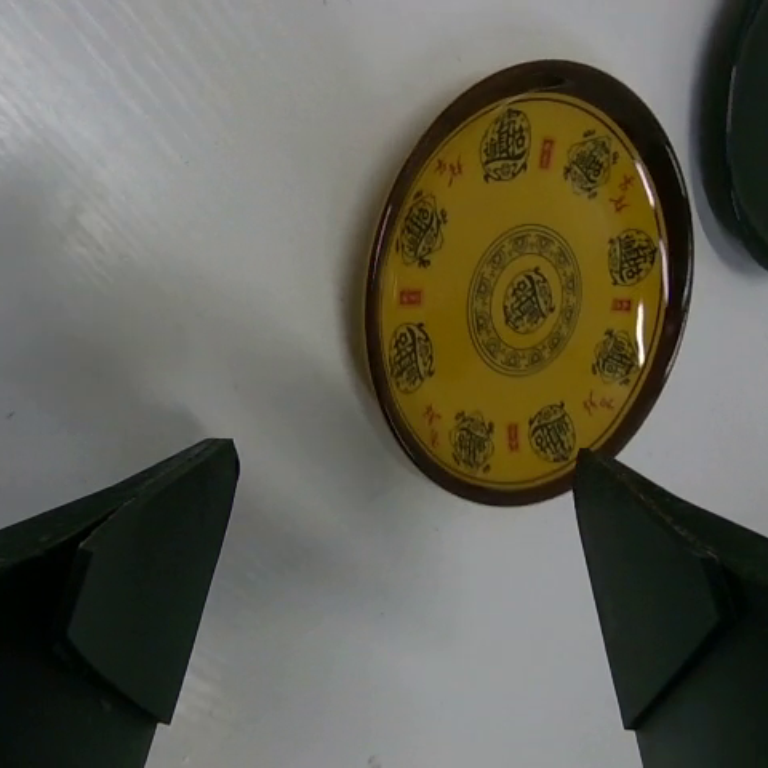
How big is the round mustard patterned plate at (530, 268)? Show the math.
Physical span ≈ 14.7 cm
Edges: (497, 503), (560, 61)
Span in the image = sqrt((560 - 497)^2 + (503 - 61)^2) = 446 px
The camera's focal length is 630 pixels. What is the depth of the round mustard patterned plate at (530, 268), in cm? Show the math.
Depth = focal length * physical span / span in the image = 630 * 14.7 / 446 = 20.8 cm
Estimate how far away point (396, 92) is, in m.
0.182
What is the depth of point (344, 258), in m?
0.186
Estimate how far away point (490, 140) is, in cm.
19.8
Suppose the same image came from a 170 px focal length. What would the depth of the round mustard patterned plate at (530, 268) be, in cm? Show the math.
Depth = focal length * physical span / span in the image = 170 * 14.7 / 446 = 5.6 cm
